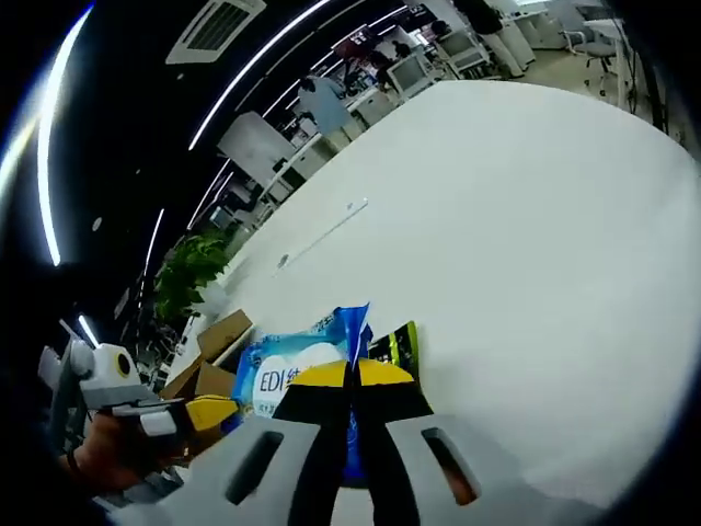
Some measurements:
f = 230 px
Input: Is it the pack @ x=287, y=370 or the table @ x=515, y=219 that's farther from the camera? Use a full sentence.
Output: As for the pack @ x=287, y=370 and the table @ x=515, y=219, the farther away is the table.
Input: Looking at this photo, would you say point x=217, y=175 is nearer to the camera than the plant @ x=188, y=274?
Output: no
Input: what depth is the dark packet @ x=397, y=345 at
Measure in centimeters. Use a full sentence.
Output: In camera coordinates, the dark packet @ x=397, y=345 has a depth of 17.3 centimeters.
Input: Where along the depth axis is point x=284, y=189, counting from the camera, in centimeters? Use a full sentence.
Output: From the viewpoint of this photo, point x=284, y=189 is 427.0 centimeters away.
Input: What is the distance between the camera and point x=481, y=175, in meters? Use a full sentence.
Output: Measured from the camera, point x=481, y=175 is 0.248 meters away.
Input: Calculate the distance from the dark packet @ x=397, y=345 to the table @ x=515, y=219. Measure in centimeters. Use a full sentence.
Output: The distance from the dark packet @ x=397, y=345 to the table @ x=515, y=219 is 16.2 centimeters.
